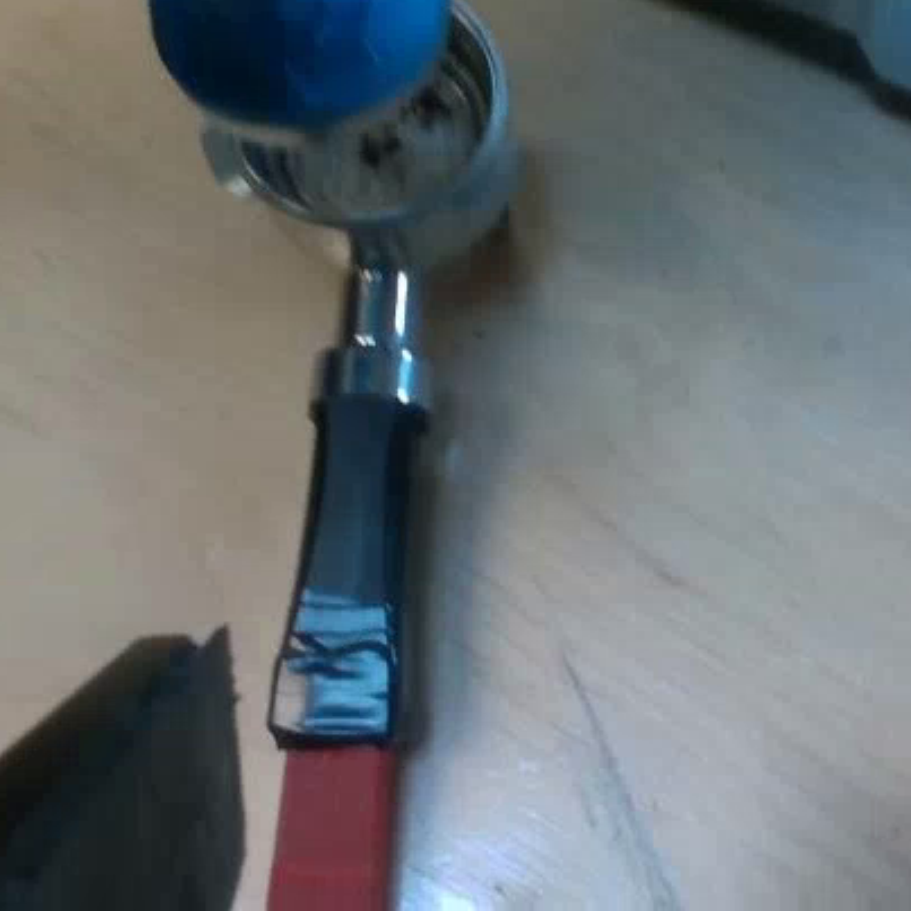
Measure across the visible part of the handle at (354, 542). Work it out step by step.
Physical size: about 7.1 cm
Edge pixels: (331, 743), (372, 393)
Size in the image = sqrt((372 - 331)^2 + (743 - 393)^2) = 352 px
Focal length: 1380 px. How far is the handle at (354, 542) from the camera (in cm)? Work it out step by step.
Distance = focal length * physical size / size in the image = 1380 * 7.1 / 352 = 27.8 cm
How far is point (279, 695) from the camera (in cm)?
27.4
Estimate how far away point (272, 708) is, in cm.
27.3
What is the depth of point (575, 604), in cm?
30.5
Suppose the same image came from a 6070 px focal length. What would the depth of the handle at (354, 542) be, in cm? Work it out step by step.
Distance = focal length * physical size / size in the image = 6070 * 7.1 / 352 = 122.4 cm
